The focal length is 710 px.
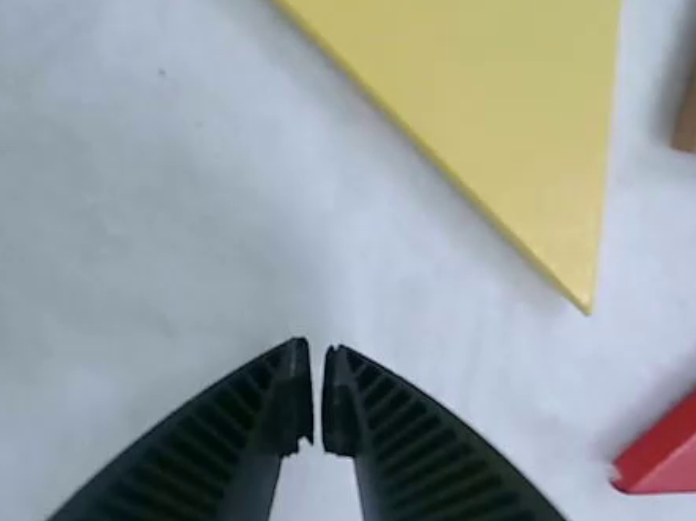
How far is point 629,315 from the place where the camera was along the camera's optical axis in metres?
0.13

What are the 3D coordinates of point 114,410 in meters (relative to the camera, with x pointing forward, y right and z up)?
(0.129, -0.042, -0.027)

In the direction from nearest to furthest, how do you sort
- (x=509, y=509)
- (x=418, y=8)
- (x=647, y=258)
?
(x=509, y=509) < (x=418, y=8) < (x=647, y=258)

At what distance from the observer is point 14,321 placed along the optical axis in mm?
124

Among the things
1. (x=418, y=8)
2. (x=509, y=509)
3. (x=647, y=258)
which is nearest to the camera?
(x=509, y=509)

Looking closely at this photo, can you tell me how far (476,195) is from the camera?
11.5cm

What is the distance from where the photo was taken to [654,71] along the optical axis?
0.12 metres

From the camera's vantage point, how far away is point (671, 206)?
12.6 cm

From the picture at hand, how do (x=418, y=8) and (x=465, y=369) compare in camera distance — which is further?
(x=465, y=369)

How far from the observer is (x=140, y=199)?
0.12 m

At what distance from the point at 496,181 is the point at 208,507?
0.07m

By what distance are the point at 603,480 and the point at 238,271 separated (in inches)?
3.21

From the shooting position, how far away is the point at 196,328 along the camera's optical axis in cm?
12.6

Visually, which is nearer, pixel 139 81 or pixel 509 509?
pixel 509 509

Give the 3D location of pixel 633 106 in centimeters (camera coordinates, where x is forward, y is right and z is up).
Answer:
(12.1, 4.9, 2.6)

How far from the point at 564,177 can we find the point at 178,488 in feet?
0.25

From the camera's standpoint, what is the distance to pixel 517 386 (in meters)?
0.13

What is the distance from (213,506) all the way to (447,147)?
2.50 inches

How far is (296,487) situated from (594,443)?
0.189 ft

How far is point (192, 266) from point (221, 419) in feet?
0.10

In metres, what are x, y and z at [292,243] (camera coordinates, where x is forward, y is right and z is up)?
(0.124, -0.010, 0.003)

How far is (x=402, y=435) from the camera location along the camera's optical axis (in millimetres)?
101

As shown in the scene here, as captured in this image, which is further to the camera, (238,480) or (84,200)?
(84,200)
